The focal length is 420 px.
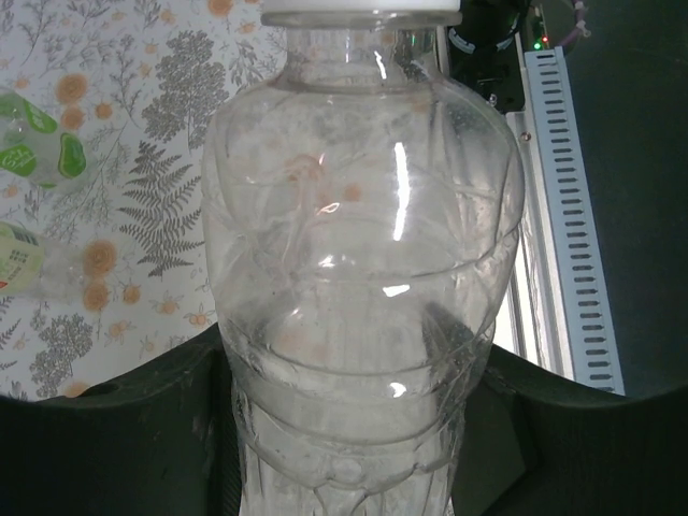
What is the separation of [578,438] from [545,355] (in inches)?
14.51

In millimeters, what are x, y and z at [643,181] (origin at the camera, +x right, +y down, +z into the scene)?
(297, -76, 408)

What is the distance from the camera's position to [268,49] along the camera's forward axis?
0.480 m

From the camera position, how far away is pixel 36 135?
0.380m

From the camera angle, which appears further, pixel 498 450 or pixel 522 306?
pixel 522 306

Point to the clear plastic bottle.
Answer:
(355, 268)

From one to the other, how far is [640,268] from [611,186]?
0.083 meters

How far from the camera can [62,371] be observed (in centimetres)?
42.1

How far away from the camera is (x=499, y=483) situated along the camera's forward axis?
3.09 inches

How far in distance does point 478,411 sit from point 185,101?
488 millimetres

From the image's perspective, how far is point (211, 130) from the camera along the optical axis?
46.5 centimetres

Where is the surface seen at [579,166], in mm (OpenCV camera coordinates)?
(240, -93, 417)

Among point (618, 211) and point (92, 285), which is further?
point (92, 285)

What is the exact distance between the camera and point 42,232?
0.457m

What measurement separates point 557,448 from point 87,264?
1.598 ft

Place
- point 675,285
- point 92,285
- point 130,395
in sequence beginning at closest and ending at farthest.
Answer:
point 130,395 → point 675,285 → point 92,285

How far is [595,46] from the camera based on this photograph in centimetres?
44.4

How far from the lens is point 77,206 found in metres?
0.459
